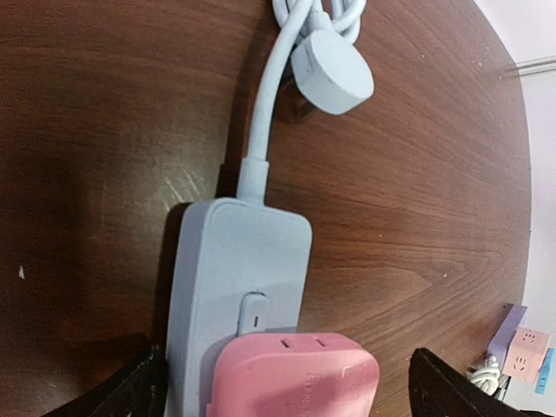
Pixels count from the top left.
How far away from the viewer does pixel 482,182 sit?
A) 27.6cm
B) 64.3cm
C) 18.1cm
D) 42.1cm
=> A
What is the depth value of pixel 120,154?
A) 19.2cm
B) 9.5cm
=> B
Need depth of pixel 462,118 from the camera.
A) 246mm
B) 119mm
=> A
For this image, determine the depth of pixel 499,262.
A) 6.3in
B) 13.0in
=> B
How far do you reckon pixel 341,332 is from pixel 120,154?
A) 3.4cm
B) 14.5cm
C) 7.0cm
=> B
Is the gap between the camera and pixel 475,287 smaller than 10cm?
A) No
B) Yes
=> A
